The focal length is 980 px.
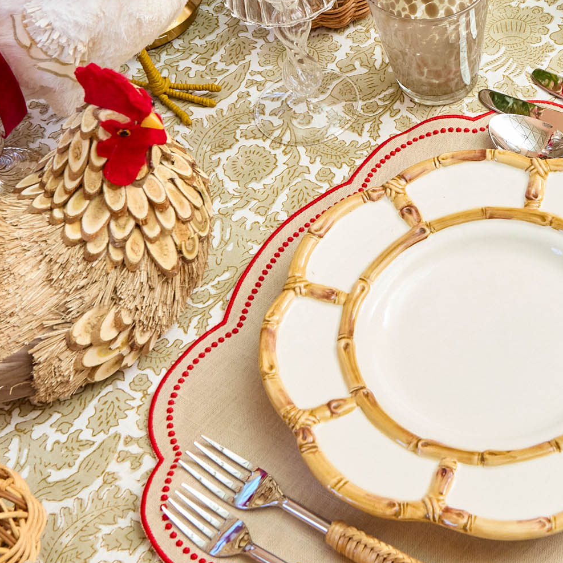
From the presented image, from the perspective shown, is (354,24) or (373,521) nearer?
(373,521)

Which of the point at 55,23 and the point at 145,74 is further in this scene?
the point at 145,74

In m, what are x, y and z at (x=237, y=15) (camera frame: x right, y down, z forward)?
(-0.05, -0.28, 1.03)

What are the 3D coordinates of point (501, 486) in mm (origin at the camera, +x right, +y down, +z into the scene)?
(176, 164, 774)

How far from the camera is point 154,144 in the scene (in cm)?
92

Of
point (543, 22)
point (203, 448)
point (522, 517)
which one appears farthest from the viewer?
point (543, 22)

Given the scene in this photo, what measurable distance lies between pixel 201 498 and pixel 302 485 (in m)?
0.09

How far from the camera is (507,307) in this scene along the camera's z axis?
90 centimetres

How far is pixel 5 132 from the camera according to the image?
1140 mm

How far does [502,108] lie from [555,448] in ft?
1.43

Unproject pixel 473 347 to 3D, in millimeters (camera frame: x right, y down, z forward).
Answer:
(175, 60, 877)

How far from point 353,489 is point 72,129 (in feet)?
1.43

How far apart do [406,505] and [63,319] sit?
358mm

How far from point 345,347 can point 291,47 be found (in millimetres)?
390

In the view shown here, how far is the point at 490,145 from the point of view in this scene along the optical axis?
106 centimetres

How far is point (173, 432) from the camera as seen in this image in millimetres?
924

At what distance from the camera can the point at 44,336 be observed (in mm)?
909

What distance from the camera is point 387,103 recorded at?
1142mm

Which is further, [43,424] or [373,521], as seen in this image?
[43,424]

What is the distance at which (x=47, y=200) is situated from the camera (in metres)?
0.93

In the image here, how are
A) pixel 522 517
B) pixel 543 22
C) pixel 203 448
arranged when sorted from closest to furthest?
1. pixel 522 517
2. pixel 203 448
3. pixel 543 22

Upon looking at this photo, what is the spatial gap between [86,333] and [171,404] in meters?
0.11

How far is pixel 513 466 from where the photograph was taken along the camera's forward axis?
0.78 m
